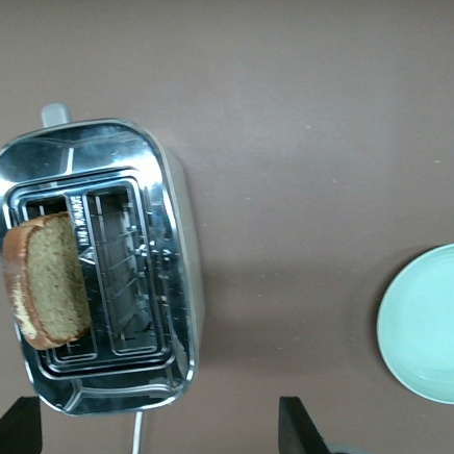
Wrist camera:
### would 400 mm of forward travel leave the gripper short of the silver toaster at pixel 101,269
No.

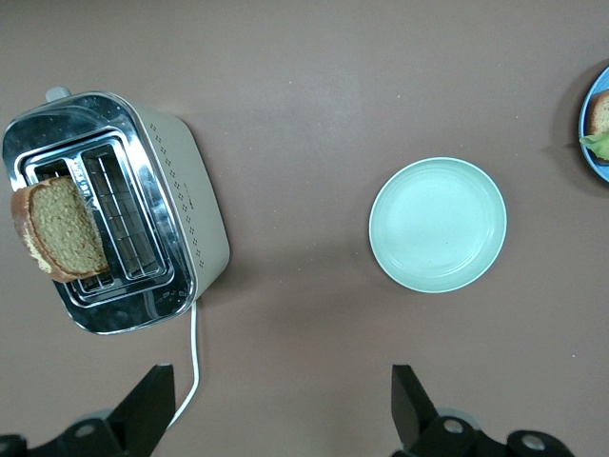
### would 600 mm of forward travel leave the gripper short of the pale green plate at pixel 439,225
No.

